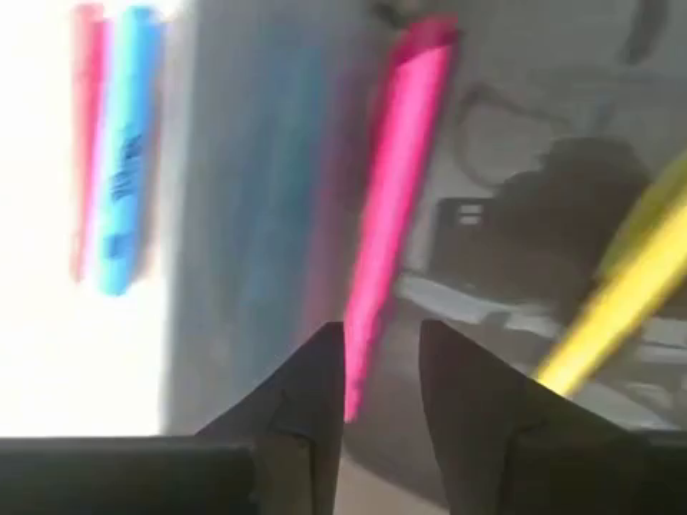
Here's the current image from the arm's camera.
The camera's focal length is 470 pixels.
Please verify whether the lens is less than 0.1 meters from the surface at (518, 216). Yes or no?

No.

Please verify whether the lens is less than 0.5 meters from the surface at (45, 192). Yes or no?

Yes.

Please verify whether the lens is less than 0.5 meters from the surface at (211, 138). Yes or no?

Yes.

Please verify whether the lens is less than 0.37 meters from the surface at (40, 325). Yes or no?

Yes.

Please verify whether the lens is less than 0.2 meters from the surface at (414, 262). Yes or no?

Yes.

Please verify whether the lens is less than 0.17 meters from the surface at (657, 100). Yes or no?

Yes.

